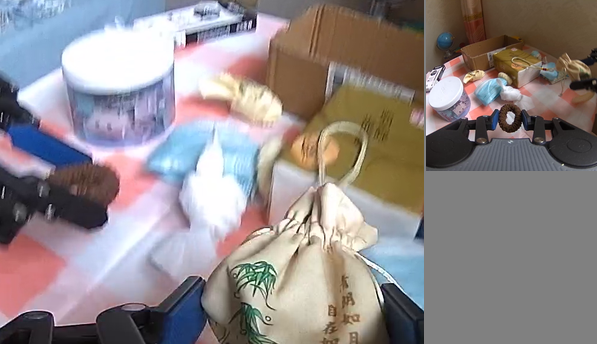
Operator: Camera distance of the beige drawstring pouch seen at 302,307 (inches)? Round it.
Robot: 4 inches.
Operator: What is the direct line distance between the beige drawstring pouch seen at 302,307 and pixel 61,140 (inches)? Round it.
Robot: 7 inches.
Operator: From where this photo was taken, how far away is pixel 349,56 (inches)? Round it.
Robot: 19 inches.
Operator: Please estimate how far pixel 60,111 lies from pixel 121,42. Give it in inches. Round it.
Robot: 4 inches.
